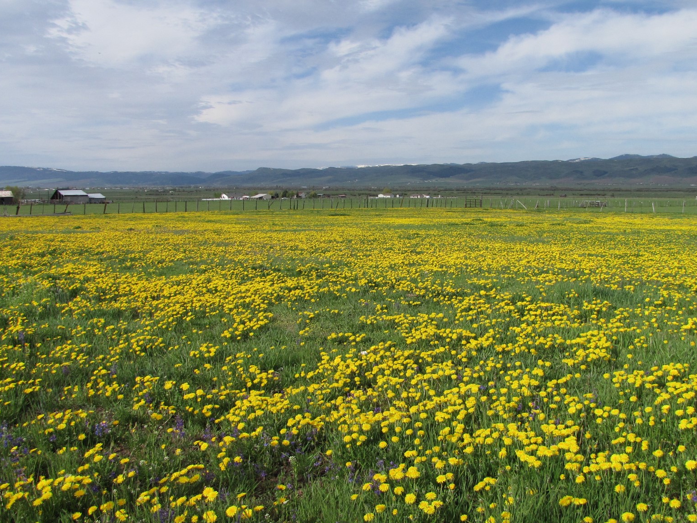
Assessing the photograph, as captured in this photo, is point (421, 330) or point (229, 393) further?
point (421, 330)

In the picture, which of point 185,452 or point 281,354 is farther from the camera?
point 281,354

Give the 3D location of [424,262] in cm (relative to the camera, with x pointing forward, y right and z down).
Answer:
(1602, 274, 3)

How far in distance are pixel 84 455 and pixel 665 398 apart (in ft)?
19.8

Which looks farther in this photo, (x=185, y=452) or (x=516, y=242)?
(x=516, y=242)

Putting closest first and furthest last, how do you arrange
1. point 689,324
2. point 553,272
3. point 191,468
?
point 191,468 < point 689,324 < point 553,272

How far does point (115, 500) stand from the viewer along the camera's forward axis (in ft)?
12.9

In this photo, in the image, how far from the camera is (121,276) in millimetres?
14559

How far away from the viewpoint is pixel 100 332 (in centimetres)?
892

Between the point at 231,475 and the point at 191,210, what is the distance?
7419cm

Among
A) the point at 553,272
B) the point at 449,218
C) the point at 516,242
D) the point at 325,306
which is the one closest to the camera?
the point at 325,306

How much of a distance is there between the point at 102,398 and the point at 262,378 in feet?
6.47

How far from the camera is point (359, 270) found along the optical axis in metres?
14.7

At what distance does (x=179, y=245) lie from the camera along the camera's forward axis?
2376 centimetres

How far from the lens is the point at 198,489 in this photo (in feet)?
13.9

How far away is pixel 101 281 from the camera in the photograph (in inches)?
546

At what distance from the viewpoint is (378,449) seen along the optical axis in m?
4.56

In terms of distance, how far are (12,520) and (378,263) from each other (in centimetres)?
1272

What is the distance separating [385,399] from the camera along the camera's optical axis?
225 inches

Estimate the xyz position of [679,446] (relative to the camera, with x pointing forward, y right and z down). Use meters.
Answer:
(3.74, 2.92, 1.64)

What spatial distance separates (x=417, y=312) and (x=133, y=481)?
6295 mm

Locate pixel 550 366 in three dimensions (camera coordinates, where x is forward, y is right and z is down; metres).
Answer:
(6.32, 2.93, 1.52)

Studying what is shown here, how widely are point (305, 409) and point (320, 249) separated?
15.9m
